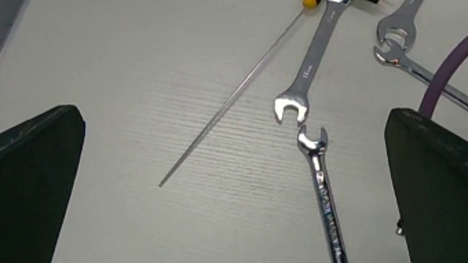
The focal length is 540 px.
Query: If the gripper moved sideways into the short double-ended wrench near column 328, row 219, which side of the gripper, right or left, would lead into the contact, as the camera sees it?
Result: right
Query: If the camera wanted to lean toward the short double-ended wrench near column 328, row 219, which way would it lean, left or right?
Result: right
